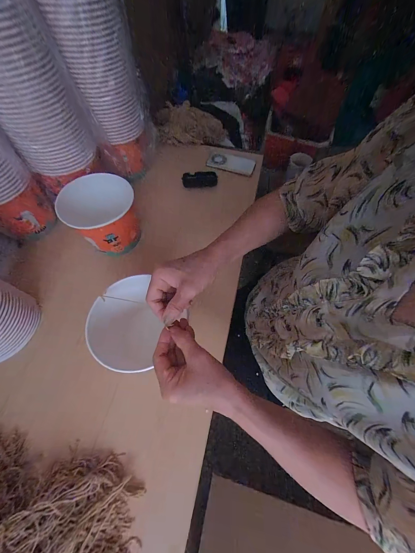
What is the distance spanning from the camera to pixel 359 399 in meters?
0.22

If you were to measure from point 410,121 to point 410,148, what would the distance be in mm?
30

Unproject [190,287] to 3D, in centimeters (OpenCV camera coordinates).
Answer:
(-2.4, 1.5, 28.5)

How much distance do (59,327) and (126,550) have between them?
452 mm

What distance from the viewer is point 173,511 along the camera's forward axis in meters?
0.34

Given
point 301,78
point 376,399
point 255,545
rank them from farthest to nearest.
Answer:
point 301,78 → point 255,545 → point 376,399

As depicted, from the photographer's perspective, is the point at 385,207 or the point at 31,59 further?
the point at 31,59

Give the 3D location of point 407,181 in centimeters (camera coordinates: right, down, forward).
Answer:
(20.7, -9.8, 21.1)

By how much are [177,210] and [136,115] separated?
27.4 cm

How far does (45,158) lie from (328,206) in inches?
22.43

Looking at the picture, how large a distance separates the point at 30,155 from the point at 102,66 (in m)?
0.24

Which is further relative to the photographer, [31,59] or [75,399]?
[75,399]

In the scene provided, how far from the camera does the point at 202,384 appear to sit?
0.809ft

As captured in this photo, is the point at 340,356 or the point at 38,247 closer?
the point at 340,356

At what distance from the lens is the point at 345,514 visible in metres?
0.25

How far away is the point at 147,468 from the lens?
1.194 feet

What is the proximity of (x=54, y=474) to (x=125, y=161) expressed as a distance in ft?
2.29

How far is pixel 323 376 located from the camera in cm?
25.6

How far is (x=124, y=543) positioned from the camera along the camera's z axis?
318 mm

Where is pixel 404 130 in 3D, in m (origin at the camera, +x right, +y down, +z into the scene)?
(0.206, -0.153, 0.213)

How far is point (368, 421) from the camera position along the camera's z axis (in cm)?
21.7

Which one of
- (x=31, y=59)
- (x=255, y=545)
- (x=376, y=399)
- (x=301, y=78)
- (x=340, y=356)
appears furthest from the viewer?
(x=301, y=78)

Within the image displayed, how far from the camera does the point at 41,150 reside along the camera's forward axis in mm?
428
